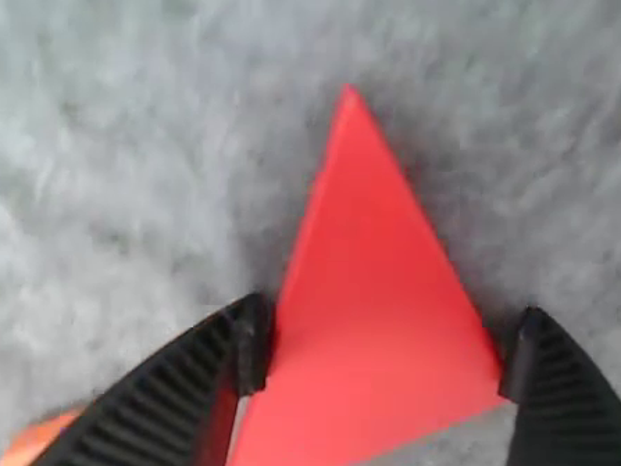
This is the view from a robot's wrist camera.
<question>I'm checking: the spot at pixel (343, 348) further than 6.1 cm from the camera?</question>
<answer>Yes</answer>
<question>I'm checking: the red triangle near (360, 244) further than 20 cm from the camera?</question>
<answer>No</answer>
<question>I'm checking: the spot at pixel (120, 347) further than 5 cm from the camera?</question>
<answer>Yes</answer>
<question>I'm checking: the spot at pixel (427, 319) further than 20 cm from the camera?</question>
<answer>No</answer>
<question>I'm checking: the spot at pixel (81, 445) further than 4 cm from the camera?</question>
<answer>Yes</answer>
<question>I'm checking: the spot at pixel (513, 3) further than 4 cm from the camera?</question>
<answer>Yes</answer>
